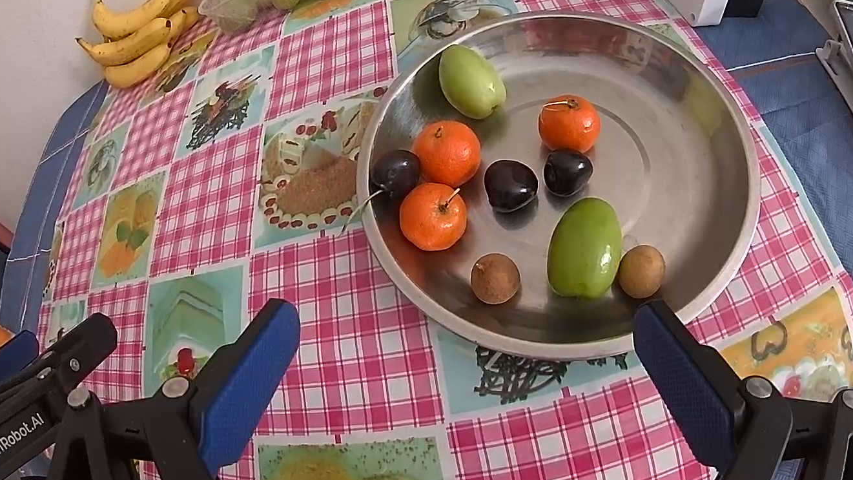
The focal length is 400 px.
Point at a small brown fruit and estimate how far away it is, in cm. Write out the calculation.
Location: (496, 274)
Edges: (495, 253), (495, 304)
Span in the image = 304 - 253 = 51 px
True span ≈ 2.5 cm
Depth = focal length × true span / span in the image = 400 × 2.5 / 51 = 19.6 cm
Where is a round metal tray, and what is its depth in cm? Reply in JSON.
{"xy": [671, 155], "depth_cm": 22.2}
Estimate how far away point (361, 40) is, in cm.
33.6
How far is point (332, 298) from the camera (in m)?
0.218
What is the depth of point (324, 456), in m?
0.168
